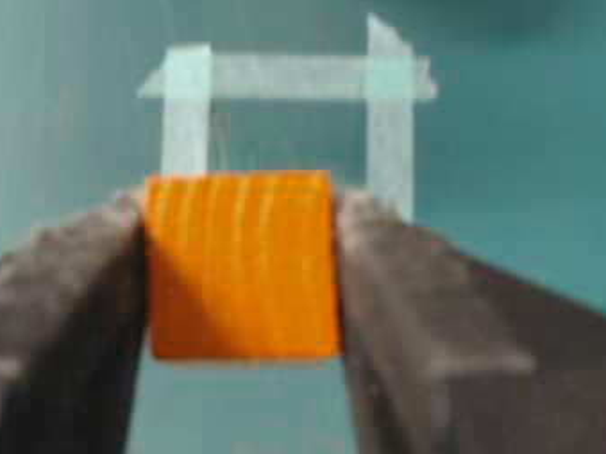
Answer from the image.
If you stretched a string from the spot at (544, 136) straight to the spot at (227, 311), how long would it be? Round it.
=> Roughly 17 cm.
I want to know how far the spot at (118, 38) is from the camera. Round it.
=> Roughly 30 cm.
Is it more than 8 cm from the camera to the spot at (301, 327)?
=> Yes.
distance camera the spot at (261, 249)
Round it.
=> Roughly 15 cm.
